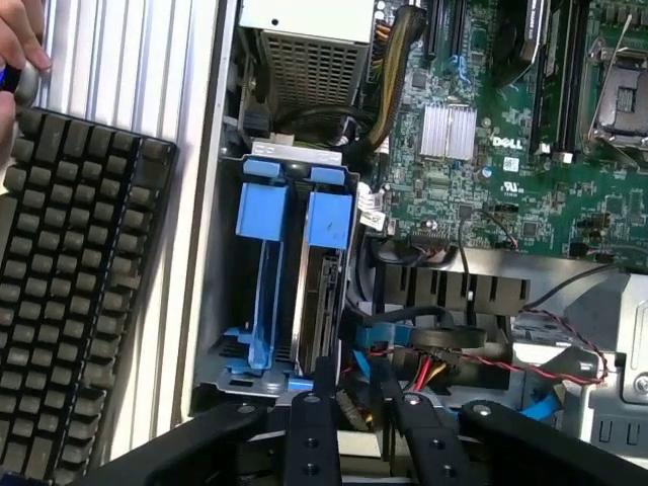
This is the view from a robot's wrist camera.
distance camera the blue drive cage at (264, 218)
Roughly 197mm.
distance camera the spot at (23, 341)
Roughly 318mm.
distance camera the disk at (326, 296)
Roughly 203mm.
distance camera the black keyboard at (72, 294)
Roughly 319mm.
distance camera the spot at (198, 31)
Roughly 357mm.
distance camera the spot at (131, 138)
Roughly 317mm.
